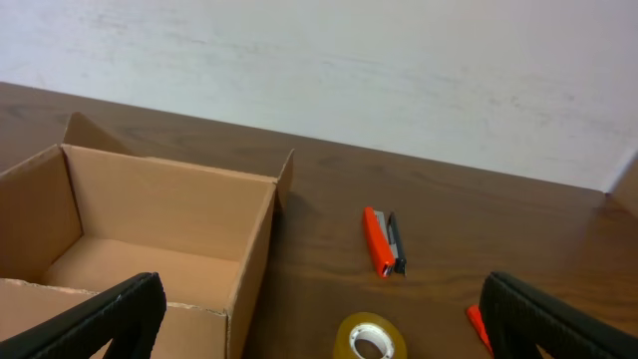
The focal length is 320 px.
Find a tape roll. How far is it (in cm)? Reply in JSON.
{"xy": [364, 325], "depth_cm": 26.9}
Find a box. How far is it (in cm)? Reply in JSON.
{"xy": [114, 214], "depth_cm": 30.9}
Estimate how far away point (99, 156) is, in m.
0.278
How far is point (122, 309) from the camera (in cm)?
7.1
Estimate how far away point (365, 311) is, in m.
0.300
